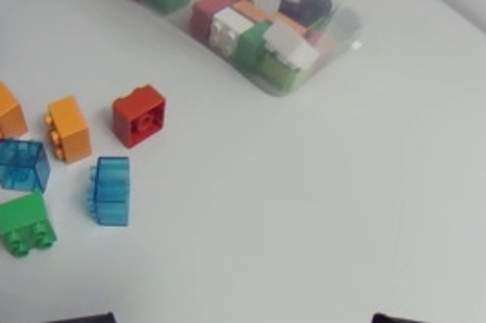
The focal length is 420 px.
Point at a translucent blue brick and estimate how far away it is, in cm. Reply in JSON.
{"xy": [108, 196], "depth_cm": 22.8}
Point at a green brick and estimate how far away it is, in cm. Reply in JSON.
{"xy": [22, 227], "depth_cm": 20.6}
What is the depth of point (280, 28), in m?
0.275
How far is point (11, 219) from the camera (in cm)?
20.6
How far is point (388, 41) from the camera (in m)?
0.418
